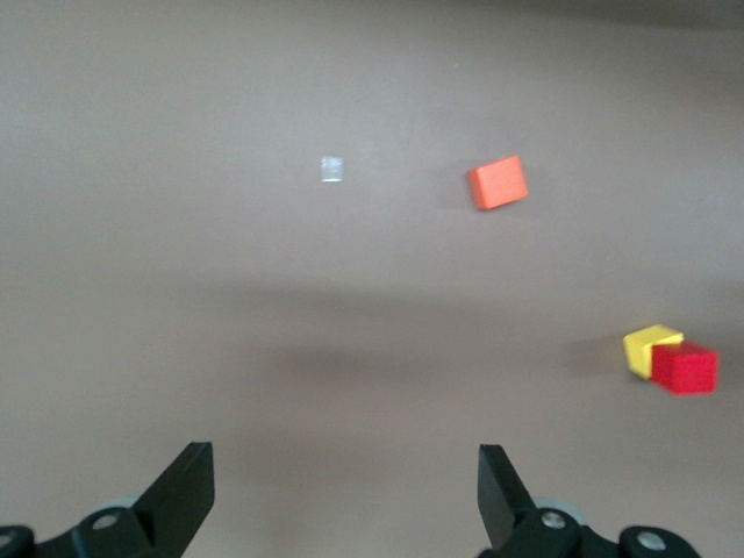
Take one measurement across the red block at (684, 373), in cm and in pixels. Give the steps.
Physical span ≈ 6.3 cm
Edges: (684, 342), (684, 393)
Span in pixels = 393 - 342 = 51 px
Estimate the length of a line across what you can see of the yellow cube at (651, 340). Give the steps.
Physical span ≈ 7.0 cm
Edges: (629, 366), (664, 326)
Span in pixels = sqrt((664 - 629)^2 + (366 - 326)^2) = 53 px
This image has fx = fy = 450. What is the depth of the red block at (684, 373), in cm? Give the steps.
Distance = focal length * physical span / span in pixels = 450 * 6.3 / 51 = 55.6 cm
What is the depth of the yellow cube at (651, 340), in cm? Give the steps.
Distance = focal length * physical span / span in pixels = 450 * 7.0 / 53 = 59.4 cm
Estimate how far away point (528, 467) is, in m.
0.636
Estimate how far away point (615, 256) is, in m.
0.588
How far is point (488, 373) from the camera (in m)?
0.610
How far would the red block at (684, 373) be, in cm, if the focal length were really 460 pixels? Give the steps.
Distance = focal length * physical span / span in pixels = 460 * 6.3 / 51 = 56.8 cm
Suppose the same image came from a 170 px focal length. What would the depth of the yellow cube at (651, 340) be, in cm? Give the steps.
Distance = focal length * physical span / span in pixels = 170 * 7.0 / 53 = 22.5 cm
